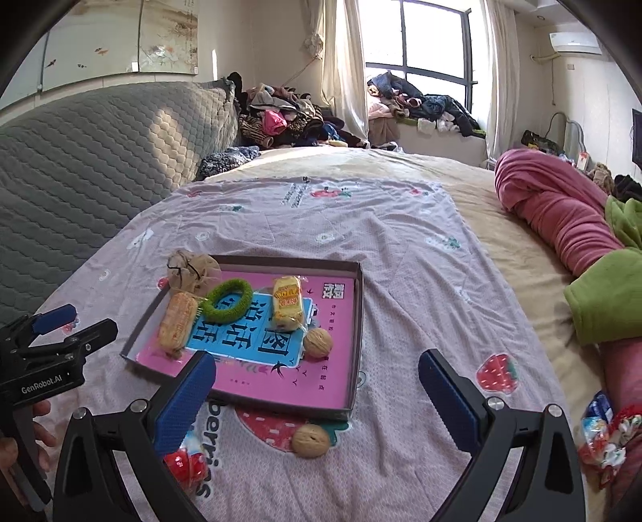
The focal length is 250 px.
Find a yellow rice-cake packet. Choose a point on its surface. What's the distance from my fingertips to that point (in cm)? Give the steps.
Where the fingertips would meet: pixel (320, 348), depth ≈ 12.9 cm
Yellow rice-cake packet: pixel (286, 294), depth ≈ 32.3 cm
Ahead = object depth − fingertip depth = 32.3 − 12.9 = 19.4 cm
Right of the fingertips ≈ -4.4 cm
Down from the fingertips ≈ -1.8 cm
Straight-line distance = √(ahead² + right² + down²) = √(19.4² + (-4.4)² + (-1.8)²) = 20.0 cm
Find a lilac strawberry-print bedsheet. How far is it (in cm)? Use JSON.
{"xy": [433, 288], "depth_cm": 35.3}
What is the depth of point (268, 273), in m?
0.398
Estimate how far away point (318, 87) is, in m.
1.865
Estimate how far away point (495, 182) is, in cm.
63.9
